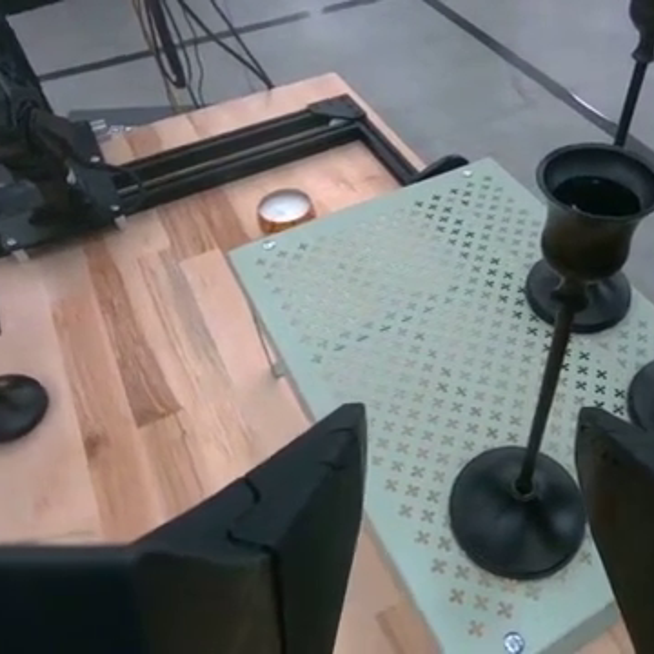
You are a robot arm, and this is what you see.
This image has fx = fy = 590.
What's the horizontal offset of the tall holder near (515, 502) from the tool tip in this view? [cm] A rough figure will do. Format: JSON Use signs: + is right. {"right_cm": 4}
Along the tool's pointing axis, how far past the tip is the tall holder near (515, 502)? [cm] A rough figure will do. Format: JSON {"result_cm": 14}
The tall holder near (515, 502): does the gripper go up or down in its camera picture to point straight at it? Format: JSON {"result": "down"}
